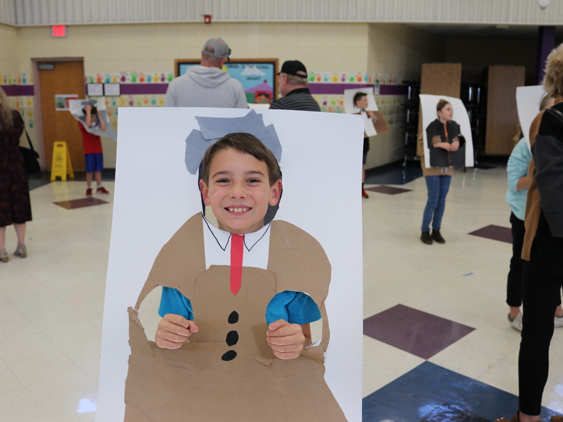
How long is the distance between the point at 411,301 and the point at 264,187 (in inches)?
90.1

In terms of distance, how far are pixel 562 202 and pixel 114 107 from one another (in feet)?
25.2

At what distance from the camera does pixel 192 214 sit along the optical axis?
1009 mm

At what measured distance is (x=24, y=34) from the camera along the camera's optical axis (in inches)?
317

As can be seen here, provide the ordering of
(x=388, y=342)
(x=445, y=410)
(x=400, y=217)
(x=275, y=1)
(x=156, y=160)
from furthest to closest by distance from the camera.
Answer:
1. (x=275, y=1)
2. (x=400, y=217)
3. (x=388, y=342)
4. (x=445, y=410)
5. (x=156, y=160)

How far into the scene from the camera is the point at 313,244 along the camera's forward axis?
3.32 ft

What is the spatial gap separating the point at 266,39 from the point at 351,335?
7.35m

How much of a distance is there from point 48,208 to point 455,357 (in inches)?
187

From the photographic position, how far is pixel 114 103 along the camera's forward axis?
8114 millimetres

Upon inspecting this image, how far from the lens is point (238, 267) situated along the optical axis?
3.24 ft

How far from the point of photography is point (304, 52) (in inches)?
307

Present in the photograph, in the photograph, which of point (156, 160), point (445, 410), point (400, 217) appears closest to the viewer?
point (156, 160)

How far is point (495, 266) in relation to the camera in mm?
3743

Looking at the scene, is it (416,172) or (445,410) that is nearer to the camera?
(445,410)

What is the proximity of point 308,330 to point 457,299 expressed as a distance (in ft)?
7.57

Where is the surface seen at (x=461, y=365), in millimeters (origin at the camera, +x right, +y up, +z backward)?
(826, -707, -2319)

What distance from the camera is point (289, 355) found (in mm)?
969

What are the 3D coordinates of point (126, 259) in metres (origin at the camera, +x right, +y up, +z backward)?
(-0.31, -0.10, -1.00)

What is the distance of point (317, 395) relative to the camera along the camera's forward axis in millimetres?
975

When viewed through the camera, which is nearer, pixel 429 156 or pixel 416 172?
pixel 429 156

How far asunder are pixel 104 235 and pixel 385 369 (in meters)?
3.07

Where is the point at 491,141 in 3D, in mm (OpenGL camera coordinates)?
(3967, 1319, -9576)

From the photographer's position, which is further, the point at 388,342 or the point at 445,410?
the point at 388,342
